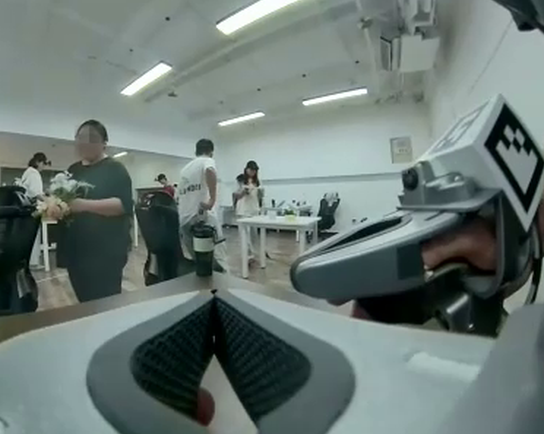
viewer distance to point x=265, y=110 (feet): 17.4
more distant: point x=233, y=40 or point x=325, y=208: point x=325, y=208
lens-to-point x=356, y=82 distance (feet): 14.1
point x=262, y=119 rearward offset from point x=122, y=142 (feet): 6.3
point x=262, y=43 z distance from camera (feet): 9.4
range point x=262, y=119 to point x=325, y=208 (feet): 9.6
